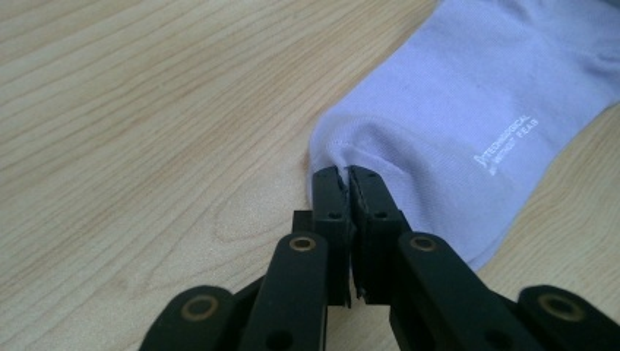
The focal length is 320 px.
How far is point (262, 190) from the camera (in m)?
0.123
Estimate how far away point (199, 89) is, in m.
0.135
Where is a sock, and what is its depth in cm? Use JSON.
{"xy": [459, 120], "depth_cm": 13.1}
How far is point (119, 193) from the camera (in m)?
0.117
